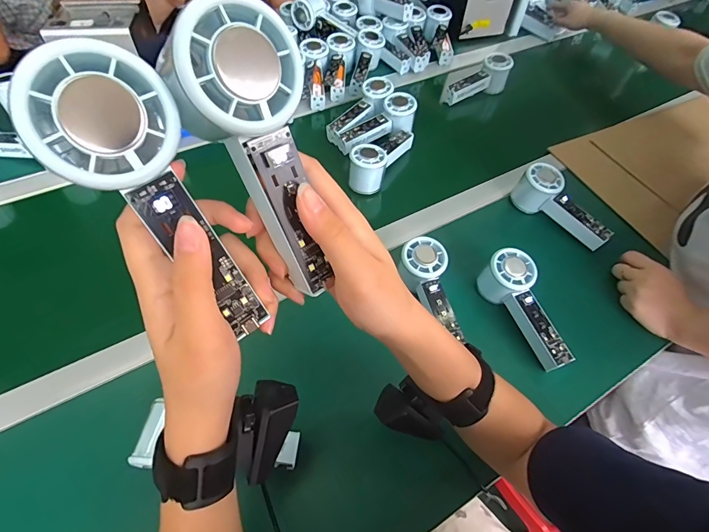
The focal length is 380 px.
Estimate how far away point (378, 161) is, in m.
0.605
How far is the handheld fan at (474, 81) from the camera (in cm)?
76.6
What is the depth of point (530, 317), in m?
0.458
